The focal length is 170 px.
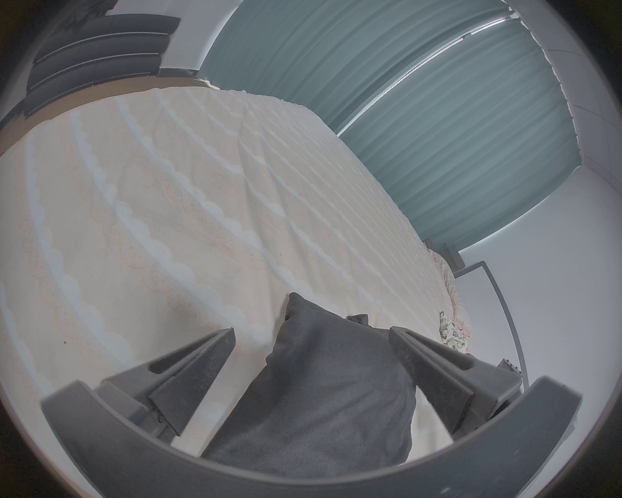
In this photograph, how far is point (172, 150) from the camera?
155 millimetres

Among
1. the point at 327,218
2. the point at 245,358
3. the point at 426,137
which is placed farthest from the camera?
the point at 426,137

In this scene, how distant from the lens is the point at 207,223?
15.5 centimetres

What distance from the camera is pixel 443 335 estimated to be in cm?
54.2

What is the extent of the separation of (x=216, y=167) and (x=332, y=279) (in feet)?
0.751

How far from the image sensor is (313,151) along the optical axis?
483 millimetres

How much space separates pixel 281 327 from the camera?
0.155 meters

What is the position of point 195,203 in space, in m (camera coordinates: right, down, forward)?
(-0.122, -0.049, 0.154)

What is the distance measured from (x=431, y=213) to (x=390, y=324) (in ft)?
5.291

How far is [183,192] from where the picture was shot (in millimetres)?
149

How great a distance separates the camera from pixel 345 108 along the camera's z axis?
107.0 centimetres

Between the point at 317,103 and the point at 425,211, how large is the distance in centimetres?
138.6

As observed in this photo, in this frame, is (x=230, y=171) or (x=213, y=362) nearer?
(x=213, y=362)

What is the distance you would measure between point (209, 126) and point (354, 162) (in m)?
0.795

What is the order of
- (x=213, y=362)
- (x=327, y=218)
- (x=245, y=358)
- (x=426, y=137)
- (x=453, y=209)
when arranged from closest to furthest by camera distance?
(x=213, y=362), (x=245, y=358), (x=327, y=218), (x=426, y=137), (x=453, y=209)

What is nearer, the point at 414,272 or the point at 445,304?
the point at 414,272

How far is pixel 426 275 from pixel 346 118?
127.5 cm

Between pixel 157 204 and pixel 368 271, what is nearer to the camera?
pixel 157 204

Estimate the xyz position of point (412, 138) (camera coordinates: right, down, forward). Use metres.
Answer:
(0.818, -0.889, 1.070)

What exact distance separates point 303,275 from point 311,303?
0.039 meters

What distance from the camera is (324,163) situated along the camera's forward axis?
492mm

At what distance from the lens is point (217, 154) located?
0.675 feet

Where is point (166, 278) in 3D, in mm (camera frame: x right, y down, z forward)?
(-114, 23, 107)
